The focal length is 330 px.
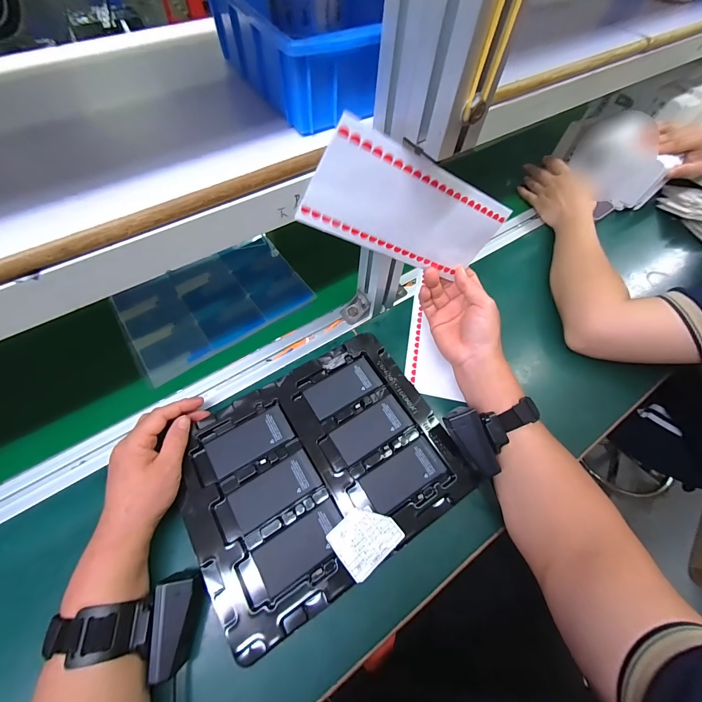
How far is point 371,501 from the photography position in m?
0.335

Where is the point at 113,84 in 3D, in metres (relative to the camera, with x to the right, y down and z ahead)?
(-0.309, -0.346, 0.425)

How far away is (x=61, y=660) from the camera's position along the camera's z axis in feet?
0.786

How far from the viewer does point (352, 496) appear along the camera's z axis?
0.335m

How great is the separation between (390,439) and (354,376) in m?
0.085

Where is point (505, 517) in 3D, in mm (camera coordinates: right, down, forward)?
(161, 174, 341)

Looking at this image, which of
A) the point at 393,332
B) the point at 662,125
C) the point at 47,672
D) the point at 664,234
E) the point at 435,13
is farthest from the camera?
the point at 664,234

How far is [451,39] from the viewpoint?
0.189 metres

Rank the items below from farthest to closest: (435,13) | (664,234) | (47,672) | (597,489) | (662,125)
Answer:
(664,234) → (662,125) → (597,489) → (47,672) → (435,13)

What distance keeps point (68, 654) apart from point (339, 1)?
55.7 cm

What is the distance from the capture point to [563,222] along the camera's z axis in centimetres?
53.4

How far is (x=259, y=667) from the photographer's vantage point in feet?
0.958

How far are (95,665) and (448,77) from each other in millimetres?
482

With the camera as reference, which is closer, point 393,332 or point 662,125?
point 393,332

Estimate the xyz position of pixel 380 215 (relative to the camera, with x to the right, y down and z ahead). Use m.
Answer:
(0.028, -0.131, 0.316)

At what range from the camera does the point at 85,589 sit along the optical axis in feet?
0.865

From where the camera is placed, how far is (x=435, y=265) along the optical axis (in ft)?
1.225

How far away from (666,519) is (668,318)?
3.341ft

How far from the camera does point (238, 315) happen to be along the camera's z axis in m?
0.466

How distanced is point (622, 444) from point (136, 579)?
97.0 cm

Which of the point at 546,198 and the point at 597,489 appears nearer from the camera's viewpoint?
the point at 597,489

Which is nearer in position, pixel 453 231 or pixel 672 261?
pixel 453 231

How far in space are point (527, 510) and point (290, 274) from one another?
1.397 ft
